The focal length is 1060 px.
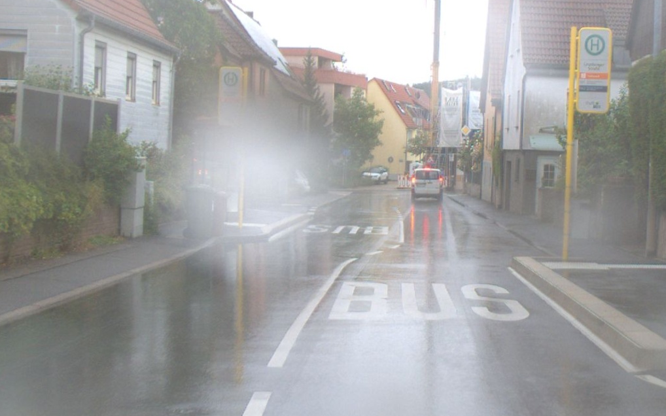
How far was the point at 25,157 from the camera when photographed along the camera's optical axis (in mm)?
16474

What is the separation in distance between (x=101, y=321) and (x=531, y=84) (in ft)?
74.3

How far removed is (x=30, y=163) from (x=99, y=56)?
10.9 meters

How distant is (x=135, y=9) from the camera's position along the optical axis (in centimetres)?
3274

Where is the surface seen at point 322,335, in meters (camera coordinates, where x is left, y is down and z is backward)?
(0.09, 1.17, -10.32)

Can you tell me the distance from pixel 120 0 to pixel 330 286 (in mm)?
19076

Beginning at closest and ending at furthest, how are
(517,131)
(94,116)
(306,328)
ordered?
(306,328), (94,116), (517,131)

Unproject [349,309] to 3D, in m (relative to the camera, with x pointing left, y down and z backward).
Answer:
(-0.19, 1.10, -12.12)

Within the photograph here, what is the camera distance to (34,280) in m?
13.8

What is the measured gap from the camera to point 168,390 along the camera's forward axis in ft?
24.9

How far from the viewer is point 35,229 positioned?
16516mm

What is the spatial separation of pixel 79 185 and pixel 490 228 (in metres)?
11.5

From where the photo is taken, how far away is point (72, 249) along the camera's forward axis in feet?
59.2

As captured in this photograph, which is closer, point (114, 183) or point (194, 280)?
point (114, 183)

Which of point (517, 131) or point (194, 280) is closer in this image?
point (194, 280)

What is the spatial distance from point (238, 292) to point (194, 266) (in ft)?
9.88

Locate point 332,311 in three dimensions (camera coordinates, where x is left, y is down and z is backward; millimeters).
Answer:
(-1, 1086, -11661)

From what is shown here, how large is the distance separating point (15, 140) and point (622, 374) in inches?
458

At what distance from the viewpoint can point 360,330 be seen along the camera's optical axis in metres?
10.3

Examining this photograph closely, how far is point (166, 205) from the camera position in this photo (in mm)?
25395

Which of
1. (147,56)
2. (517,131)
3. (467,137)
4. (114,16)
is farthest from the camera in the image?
(467,137)

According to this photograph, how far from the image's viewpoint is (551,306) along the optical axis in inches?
327

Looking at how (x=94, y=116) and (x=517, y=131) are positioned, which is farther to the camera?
(x=517, y=131)
